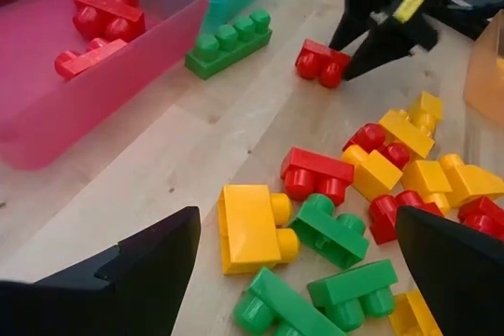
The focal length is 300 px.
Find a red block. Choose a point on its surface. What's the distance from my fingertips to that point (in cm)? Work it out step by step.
Where the fingertips would meet: at (295, 224), depth ≈ 11.0 cm
Red block: at (314, 173), depth ≈ 27.9 cm
Ahead = object depth - fingertip depth = 27.9 - 11.0 = 16.9 cm
Right of the fingertips ≈ 3.3 cm
Down from the fingertips ≈ -1.7 cm
Straight-line distance = √(ahead² + right² + down²) = √(16.9² + 3.3² + (-1.7)²) = 17.3 cm
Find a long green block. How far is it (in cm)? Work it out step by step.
Location: (222, 48)
Edges: (219, 26), (238, 60)
Apparent span = √((238 - 219)² + (60 - 26)²) = 39 px
True span ≈ 4.3 cm
Distance from the camera = focal length · true span / apparent span = 300 · 4.3 / 39 = 33.1 cm
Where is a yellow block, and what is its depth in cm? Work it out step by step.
Location: (259, 245)
Edges: (254, 184), (261, 266)
Apparent span = √((261 - 254)² + (266 - 184)²) = 82 px
True span ≈ 6.5 cm
Distance from the camera = focal length · true span / apparent span = 300 · 6.5 / 82 = 23.8 cm
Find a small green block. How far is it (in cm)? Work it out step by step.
Location: (332, 236)
Edges: (300, 209), (365, 253)
Apparent span = √((365 - 300)² + (253 - 209)²) = 78 px
True span ≈ 6.4 cm
Distance from the camera = focal length · true span / apparent span = 300 · 6.4 / 78 = 24.6 cm
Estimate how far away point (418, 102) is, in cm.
39.1
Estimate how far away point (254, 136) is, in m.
0.32
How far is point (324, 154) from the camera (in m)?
0.33
